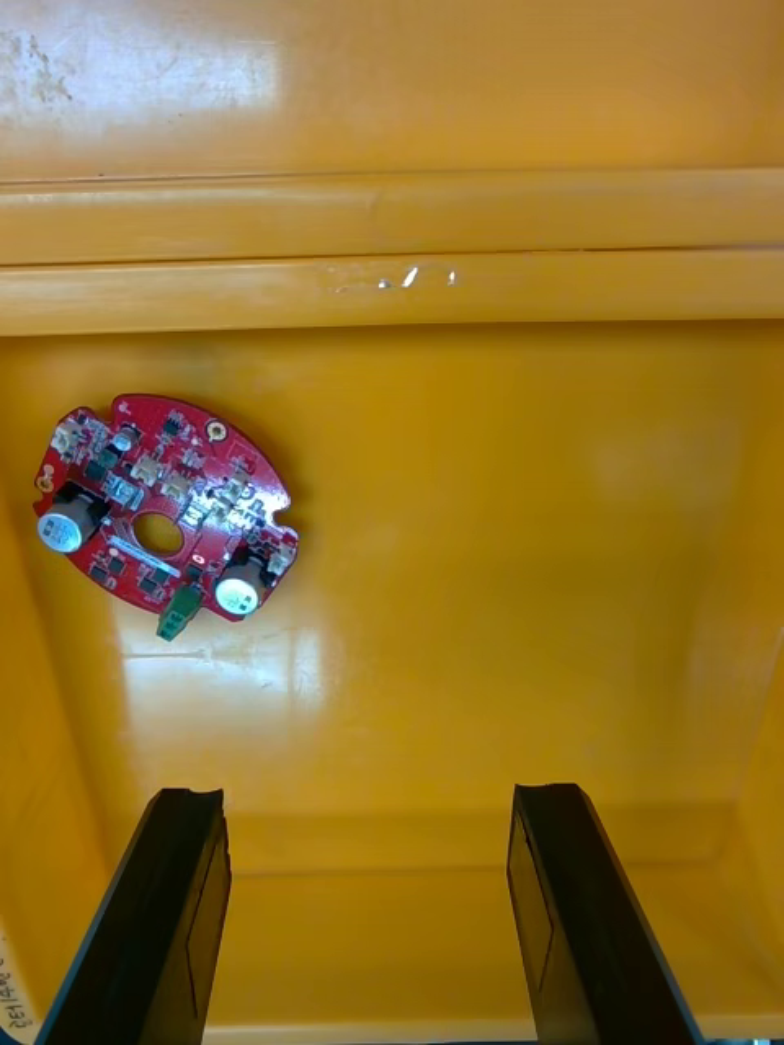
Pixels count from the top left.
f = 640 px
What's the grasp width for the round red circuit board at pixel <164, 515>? 9.0 centimeters.
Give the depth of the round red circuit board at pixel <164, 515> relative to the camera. 22.4 centimeters.
